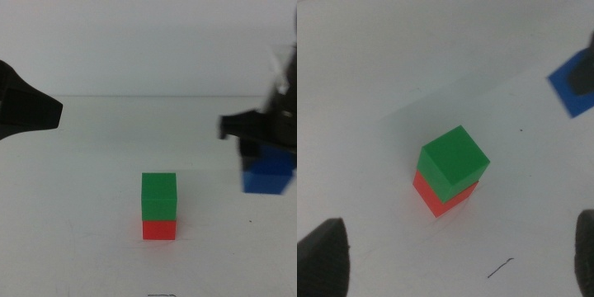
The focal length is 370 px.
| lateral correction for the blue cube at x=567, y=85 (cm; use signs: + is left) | -9.3 |
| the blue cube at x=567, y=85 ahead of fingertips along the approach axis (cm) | 21.3 |
